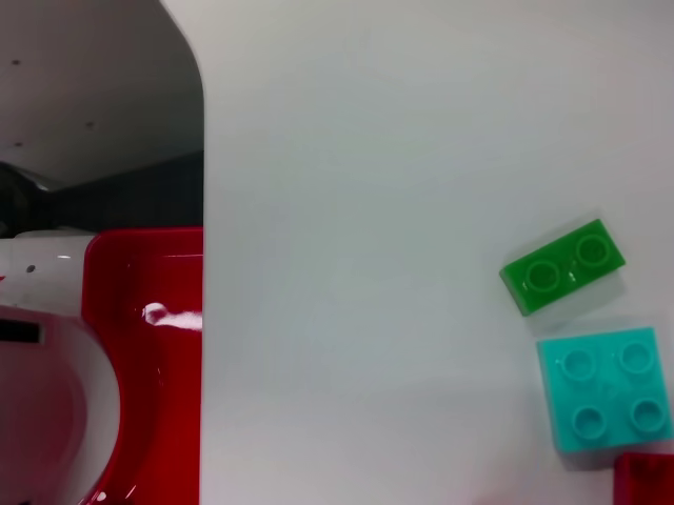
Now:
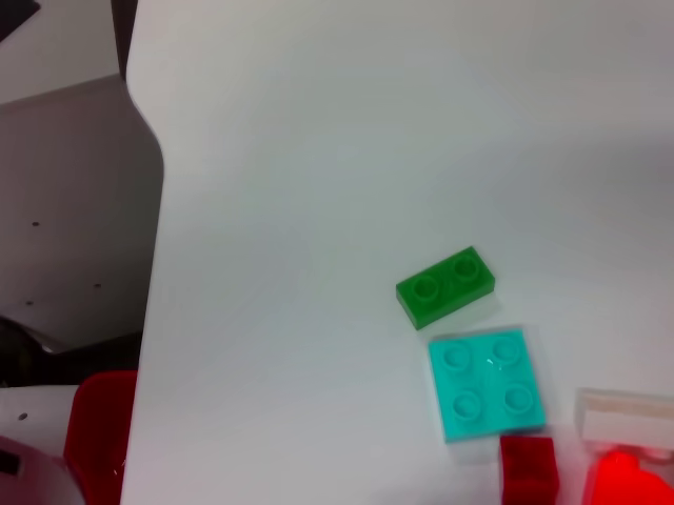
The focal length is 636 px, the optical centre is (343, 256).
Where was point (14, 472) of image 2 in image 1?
[35, 341]
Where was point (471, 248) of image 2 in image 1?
[598, 222]
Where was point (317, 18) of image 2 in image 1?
out of view
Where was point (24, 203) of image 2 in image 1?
[1, 42]
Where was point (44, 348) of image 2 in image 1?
[39, 187]
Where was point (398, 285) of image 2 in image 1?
[506, 266]
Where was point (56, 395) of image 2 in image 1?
[62, 245]
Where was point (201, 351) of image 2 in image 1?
[273, 334]
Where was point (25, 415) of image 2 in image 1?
[33, 267]
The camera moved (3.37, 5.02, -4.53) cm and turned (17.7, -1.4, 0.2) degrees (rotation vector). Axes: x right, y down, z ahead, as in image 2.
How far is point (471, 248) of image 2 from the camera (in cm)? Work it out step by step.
Match in image 1: (598, 222)
Lens distortion: small
Corrected for the turn = (598, 222) rotated by (-17.7, 1.4, -0.2) degrees = (625, 422)
Disparity in y = 422 - 248 = 174 px
Pixels from centre = 422 - 256 = 166 px
Depth = (focal length * move down - pixels from centre * move ahead) / disparity = (636 * 5.02 - 166 * (-4.53)) / 174 = (3192.72 - (-751.98)) / 174 = 3944.7 / 174 = 22.7 cm
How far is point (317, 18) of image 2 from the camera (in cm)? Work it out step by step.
Match in image 1: out of view, so can't triangulate
Depth ~ 29.8 cm
